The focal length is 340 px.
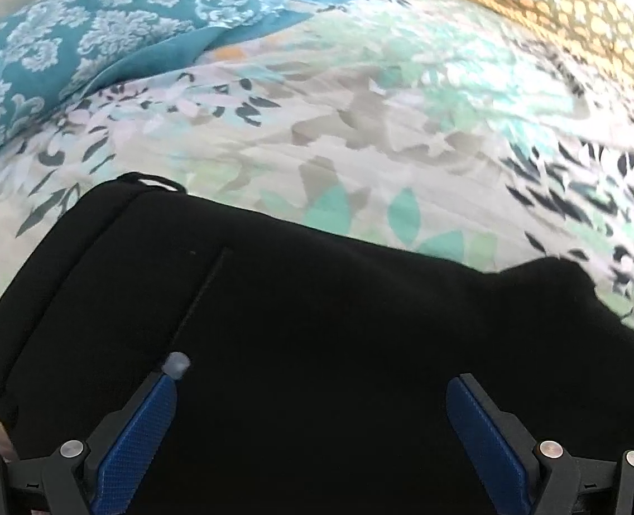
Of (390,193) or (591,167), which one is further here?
(591,167)

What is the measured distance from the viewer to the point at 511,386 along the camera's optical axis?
0.143 meters

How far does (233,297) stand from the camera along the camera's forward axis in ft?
0.469

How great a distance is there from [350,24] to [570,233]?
0.468 metres

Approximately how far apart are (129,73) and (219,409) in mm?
419

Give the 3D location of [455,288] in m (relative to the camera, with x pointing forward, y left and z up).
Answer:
(0.170, -0.073, -0.015)

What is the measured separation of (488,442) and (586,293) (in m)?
0.153

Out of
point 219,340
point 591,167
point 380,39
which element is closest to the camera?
point 219,340

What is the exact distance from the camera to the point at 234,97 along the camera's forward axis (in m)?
0.324

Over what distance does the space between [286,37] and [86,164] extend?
338 mm

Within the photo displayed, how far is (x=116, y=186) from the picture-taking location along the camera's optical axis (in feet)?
0.534

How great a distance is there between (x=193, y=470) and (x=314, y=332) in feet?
0.245

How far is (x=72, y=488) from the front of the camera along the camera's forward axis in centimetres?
4.5

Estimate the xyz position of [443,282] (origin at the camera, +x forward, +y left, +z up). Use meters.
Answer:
(0.171, -0.066, -0.012)

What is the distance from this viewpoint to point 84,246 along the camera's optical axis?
0.141 metres

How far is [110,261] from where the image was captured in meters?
0.140

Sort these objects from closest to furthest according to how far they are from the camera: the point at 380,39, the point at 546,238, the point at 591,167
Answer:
the point at 546,238, the point at 591,167, the point at 380,39

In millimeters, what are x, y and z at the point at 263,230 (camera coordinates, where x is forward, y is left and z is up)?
(162, 25, 13)

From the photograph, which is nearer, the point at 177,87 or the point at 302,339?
the point at 302,339

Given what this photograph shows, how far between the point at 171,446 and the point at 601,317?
0.797ft

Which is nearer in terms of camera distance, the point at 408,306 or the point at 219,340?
the point at 219,340

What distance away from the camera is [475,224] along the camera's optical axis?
0.234 m

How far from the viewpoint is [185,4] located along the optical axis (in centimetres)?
38.9
